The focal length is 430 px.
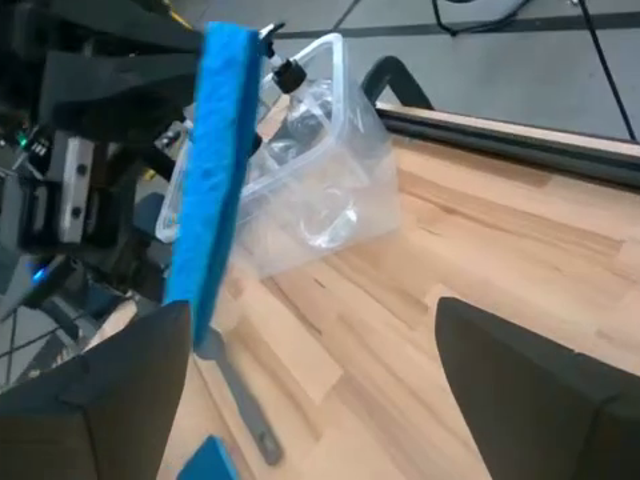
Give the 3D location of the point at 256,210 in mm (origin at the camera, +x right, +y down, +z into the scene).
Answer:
(-64, -30, 429)

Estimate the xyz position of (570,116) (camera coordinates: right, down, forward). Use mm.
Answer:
(776, -386, 1432)

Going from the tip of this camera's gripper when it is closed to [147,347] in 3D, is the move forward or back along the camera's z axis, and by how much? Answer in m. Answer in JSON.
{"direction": "back", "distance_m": 0.035}

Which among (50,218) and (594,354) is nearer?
(50,218)

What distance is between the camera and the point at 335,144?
0.357 metres

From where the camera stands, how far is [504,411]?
83 millimetres

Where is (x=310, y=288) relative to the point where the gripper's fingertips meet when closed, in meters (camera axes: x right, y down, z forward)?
(-0.012, 0.037, 0.390)

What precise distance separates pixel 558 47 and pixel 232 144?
183.8cm

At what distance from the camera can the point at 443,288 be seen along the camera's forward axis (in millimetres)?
398

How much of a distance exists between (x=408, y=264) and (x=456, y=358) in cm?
34.0

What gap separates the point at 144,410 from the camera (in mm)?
74

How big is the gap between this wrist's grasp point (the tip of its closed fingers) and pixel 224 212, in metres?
0.044

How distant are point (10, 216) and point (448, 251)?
0.351 metres

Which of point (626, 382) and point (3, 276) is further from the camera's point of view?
point (3, 276)

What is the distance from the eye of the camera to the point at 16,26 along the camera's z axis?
15.9 cm

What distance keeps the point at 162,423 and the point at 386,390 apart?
1.054 ft

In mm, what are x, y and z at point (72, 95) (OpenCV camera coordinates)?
(-99, -58, 162)

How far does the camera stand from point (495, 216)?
404 millimetres

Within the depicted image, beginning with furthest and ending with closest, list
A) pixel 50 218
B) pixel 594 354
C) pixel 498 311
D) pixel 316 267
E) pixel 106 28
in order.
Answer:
pixel 316 267 > pixel 498 311 > pixel 594 354 > pixel 50 218 > pixel 106 28

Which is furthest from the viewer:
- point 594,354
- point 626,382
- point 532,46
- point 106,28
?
point 532,46

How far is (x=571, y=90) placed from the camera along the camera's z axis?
1.484 m

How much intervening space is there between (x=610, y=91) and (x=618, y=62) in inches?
4.79

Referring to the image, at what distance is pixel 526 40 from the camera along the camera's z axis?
5.666 feet

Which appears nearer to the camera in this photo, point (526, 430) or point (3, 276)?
point (526, 430)

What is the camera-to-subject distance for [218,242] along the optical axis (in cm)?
13.3

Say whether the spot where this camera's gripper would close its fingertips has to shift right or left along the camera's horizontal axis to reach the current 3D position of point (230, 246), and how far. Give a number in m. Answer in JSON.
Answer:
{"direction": "left", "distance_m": 0.029}

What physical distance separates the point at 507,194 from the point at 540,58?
1.505 meters
